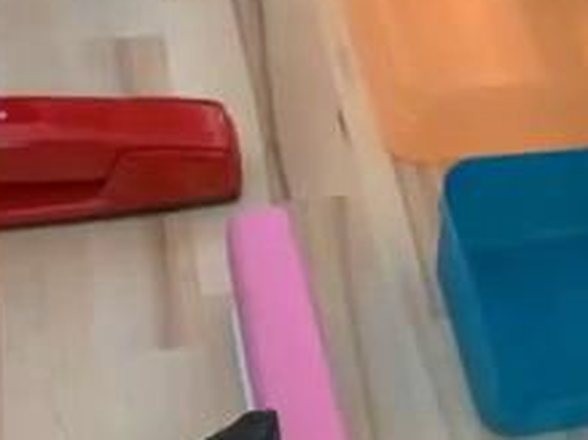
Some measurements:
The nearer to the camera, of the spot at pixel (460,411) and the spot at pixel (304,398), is the spot at pixel (304,398).
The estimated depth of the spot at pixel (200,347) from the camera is 42.6 centimeters.
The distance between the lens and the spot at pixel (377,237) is 46.5 centimeters.
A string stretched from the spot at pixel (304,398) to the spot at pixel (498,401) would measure 9.6 centimeters.
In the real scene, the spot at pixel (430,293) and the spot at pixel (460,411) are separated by 6.6 centimeters, point to point.
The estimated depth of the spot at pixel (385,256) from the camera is 45.9 centimeters.
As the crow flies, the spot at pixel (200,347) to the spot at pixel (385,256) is 10.7 centimeters.
